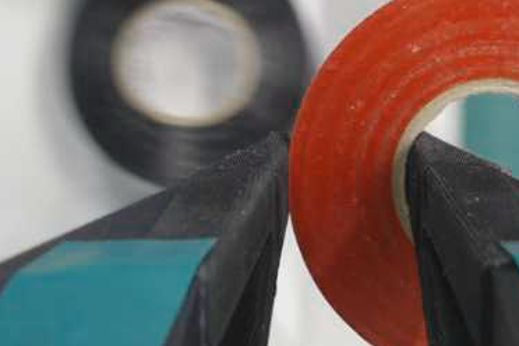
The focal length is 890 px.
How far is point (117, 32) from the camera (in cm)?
24.6
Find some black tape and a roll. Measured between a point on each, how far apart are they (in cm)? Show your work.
Black tape: pixel (152, 148), depth ≈ 23.9 cm
Roll: pixel (189, 55), depth ≈ 26.2 cm
Offset across the image ≈ 2.8 cm
Depth offset = 26.2 - 23.9 = 2.3 cm
Total distance = √(offset across the image² + depth offset²) = √(2.8² + 2.3²) = 3.6 cm
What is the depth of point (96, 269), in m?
0.087
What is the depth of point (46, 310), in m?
0.081
